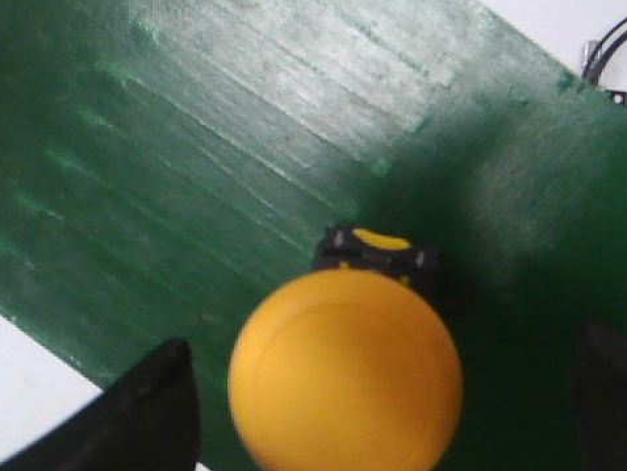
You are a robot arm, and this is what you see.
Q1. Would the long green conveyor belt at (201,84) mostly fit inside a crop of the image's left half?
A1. yes

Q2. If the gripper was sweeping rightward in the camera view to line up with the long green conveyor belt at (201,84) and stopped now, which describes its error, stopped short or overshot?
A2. overshot

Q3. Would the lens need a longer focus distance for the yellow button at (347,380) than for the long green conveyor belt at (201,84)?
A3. no

